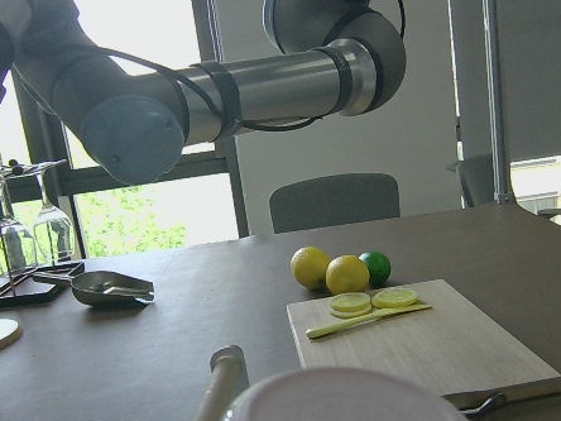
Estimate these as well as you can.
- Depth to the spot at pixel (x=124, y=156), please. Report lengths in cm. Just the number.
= 51.4
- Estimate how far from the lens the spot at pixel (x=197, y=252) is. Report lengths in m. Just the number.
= 1.360
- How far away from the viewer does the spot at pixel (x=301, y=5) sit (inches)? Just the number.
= 30.2
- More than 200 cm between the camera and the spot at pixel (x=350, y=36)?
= No
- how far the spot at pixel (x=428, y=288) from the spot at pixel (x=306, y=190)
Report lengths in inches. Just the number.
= 47.1
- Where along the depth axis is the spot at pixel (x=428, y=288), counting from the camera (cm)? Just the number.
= 87.2
